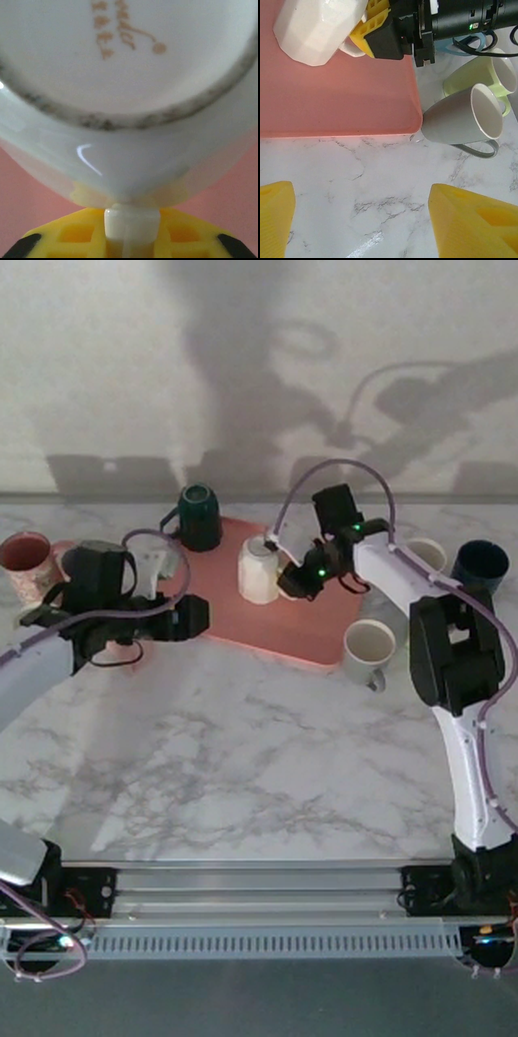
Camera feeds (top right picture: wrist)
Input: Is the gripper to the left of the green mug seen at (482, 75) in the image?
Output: yep
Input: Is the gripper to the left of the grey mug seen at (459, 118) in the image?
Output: yep
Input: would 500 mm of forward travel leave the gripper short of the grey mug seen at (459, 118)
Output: nope
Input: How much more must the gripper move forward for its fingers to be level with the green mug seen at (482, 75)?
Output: 28.2 cm
